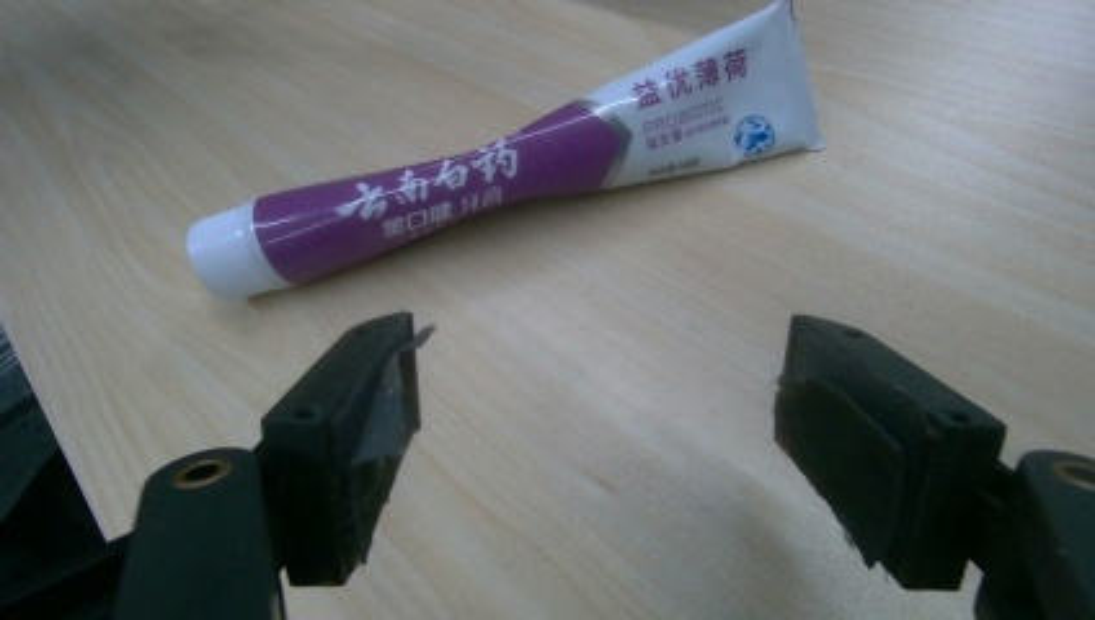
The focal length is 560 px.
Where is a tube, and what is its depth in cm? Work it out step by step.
Position in the image: (708, 109)
Opposite edges: (189, 232), (807, 72)
Size in the image = √((807 - 189)² + (232 - 72)²) = 638 px
Actual size ≈ 19.4 cm
Distance = focal length · actual size / size in the image = 560 · 19.4 / 638 = 17.0 cm
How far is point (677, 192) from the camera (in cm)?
18.4
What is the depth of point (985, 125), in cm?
17.7
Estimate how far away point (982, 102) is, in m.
0.182
